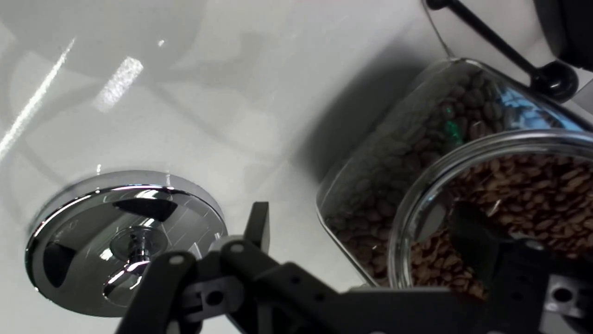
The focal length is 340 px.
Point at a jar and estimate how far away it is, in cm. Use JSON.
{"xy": [466, 103], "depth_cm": 17.3}
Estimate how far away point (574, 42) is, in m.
0.258
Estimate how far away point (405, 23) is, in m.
0.231
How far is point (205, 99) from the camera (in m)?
0.211
